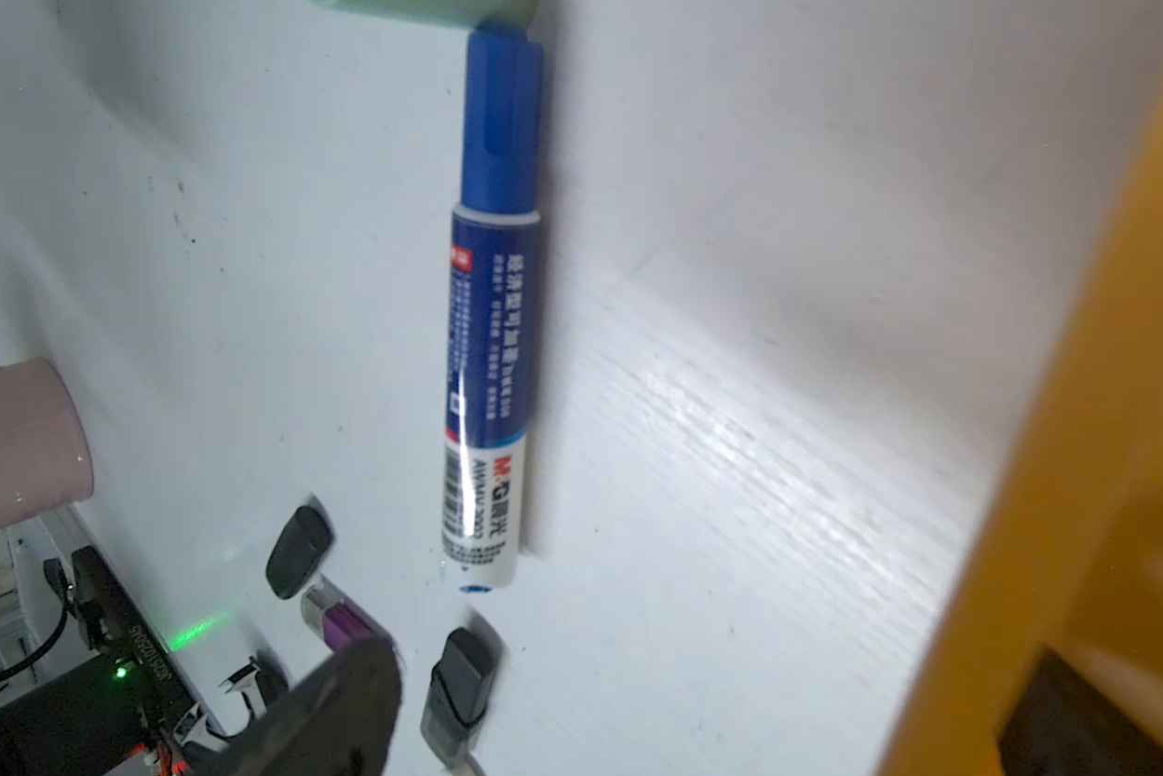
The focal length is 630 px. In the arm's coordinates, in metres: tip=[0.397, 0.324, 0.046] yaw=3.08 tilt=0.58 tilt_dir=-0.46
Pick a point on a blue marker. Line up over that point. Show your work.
Blue marker: at (494, 302)
Going straight down, the gripper lands at: (782, 535)
Error right in the picture ≈ -0.062 m
Error up in the picture ≈ 0.041 m
Picture right, in the arm's axes = (cos(yaw), sin(yaw)) = (cos(3.08), sin(3.08)) = (-0.998, 0.062)
Picture up, in the arm's axes = (-sin(yaw), cos(yaw)) = (-0.062, -0.998)
Move = error right × picture right + error up × picture up = -0.062 × (-0.998, 0.062) + 0.041 × (-0.062, -0.998) = (0.059, -0.045) m
New position = tip + move = (0.397, 0.324) + (0.059, -0.045) = (0.456, 0.279) m
Distance to move = √(0.059² + (-0.045)²) = 0.074 m
Lined up before moving (within 0.02 m)? 0.074 ≥ 0.02, so no
